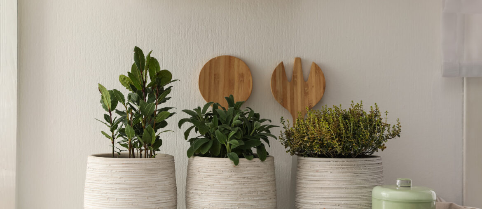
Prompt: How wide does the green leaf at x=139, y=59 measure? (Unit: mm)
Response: 17 mm

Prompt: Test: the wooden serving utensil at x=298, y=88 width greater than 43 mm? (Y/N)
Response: Y

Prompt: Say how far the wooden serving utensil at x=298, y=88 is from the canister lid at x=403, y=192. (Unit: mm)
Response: 309 mm

